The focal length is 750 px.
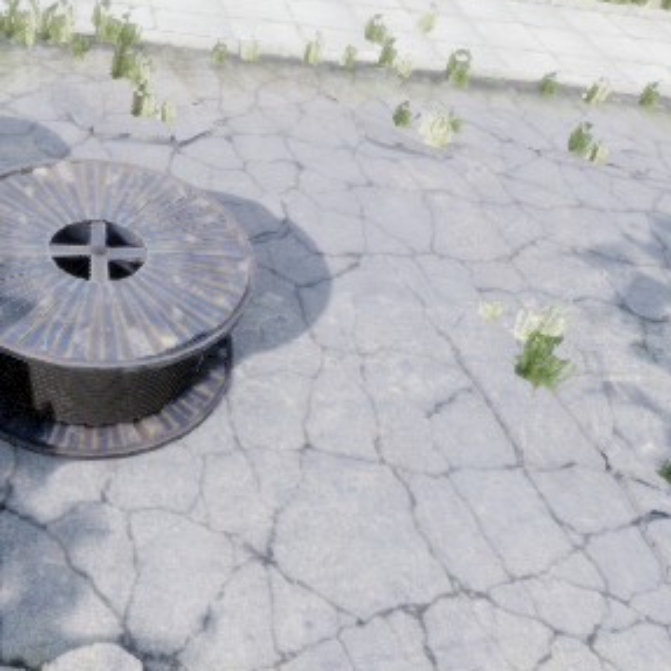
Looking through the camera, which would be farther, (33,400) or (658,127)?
(658,127)

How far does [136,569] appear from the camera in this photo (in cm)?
418

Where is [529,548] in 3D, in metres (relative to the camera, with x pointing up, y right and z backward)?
(-1.38, 1.21, -5.12)

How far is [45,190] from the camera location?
4972 mm

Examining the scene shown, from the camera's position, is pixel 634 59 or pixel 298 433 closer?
pixel 298 433

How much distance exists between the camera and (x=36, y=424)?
4.60m

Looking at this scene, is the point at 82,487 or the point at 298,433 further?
the point at 298,433

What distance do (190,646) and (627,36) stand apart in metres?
12.6

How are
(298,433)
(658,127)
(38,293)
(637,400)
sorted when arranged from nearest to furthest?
(38,293), (298,433), (637,400), (658,127)

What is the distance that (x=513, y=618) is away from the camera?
4715mm

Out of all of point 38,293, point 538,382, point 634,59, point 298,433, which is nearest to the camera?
point 38,293

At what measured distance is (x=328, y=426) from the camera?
17.6 ft

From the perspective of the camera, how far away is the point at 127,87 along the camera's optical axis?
7.93 meters

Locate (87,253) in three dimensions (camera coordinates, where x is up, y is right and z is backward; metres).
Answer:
(0.53, -1.63, -4.66)

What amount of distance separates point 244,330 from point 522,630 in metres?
2.77

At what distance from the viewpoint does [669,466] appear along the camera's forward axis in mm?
5886

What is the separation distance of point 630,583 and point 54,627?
3594mm

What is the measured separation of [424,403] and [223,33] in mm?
6182

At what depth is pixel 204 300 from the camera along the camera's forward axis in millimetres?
4633

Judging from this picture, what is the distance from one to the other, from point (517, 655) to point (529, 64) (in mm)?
8997

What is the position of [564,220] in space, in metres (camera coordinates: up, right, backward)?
(1.21, 2.32, -8.28)

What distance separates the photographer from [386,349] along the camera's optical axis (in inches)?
240

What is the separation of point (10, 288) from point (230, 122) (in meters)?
4.34
